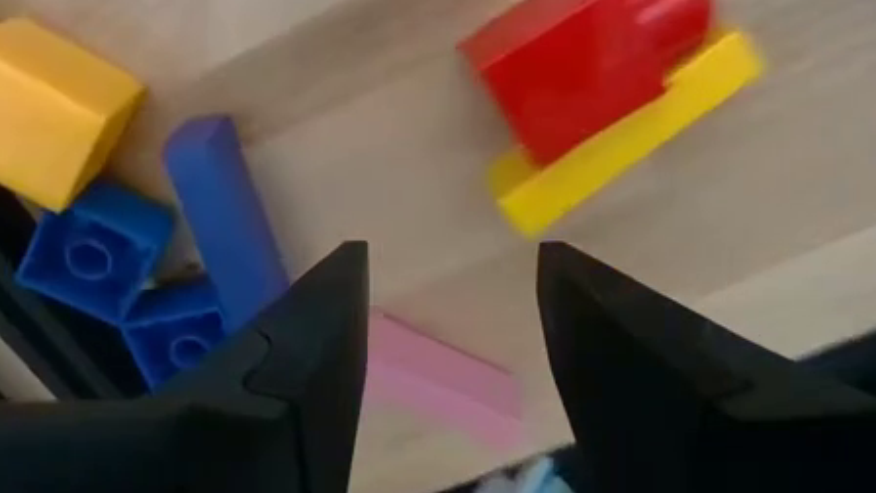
Which is the closer of the yellow bar at pixel <628, 137> and the yellow brick at pixel <14, 98> to the gripper's fingertips?
Answer: yellow bar
Of the two objects the pink bar at pixel <433, 374> and the red brick at pixel <589, 40>, which is at the greater distance from the gripper's fingertips?
Answer: pink bar
In the image, should the yellow brick at pixel <14, 98> move up or down to reach the blue bar at pixel <229, 218>?
Answer: down
is the blue bar at pixel <229, 218> sitting to the right of the fingers?
Answer: no
